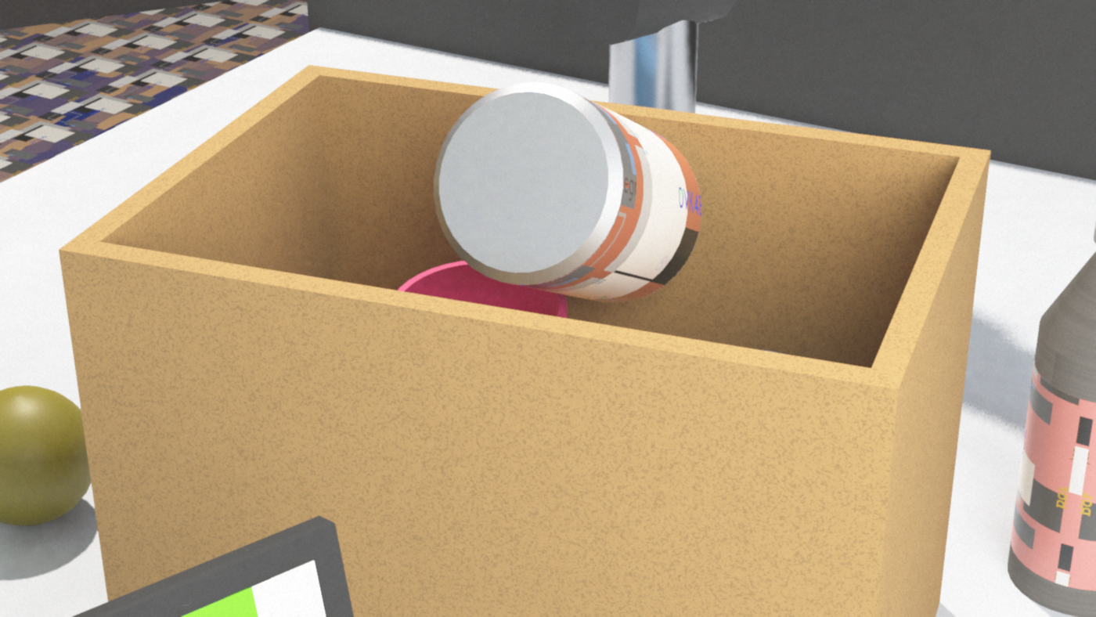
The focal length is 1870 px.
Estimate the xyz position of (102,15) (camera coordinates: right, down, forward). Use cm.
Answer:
(-98.1, -64.6, 412.1)

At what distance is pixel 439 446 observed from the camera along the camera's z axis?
647 mm

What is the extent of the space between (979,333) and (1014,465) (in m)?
0.14

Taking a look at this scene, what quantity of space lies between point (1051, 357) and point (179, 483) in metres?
0.37

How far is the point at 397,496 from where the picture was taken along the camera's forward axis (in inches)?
26.11

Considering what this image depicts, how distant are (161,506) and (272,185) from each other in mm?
158

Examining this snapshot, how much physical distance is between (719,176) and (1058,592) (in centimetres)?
24.5

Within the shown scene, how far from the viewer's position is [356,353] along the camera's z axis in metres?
0.64

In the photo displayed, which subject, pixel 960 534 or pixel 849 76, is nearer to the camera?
pixel 960 534

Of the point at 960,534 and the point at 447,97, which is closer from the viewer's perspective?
the point at 447,97

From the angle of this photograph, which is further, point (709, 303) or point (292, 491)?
point (709, 303)

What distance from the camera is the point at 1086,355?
2.557 ft

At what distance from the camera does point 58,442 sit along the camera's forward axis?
87.1cm

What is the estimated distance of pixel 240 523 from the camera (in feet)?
2.28

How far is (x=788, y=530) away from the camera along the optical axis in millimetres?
612

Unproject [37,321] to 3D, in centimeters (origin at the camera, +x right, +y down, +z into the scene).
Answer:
(-29.7, 0.8, 108.8)

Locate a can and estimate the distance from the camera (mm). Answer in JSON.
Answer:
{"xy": [565, 196], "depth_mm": 670}

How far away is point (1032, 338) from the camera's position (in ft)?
3.49
